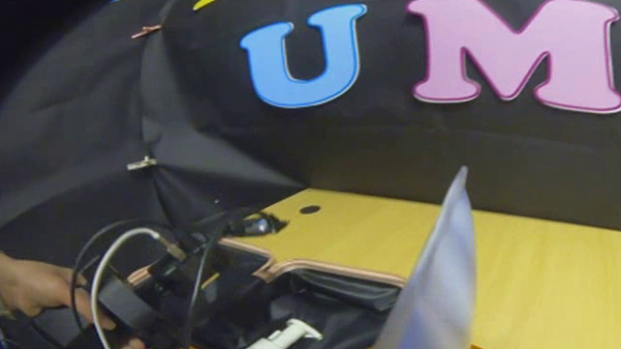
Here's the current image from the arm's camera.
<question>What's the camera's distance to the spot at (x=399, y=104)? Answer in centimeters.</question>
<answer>58 centimeters.</answer>
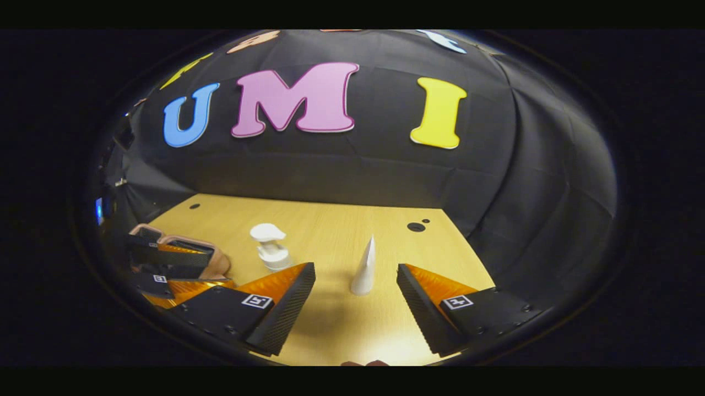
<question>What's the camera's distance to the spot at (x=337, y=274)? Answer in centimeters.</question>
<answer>32 centimeters.</answer>
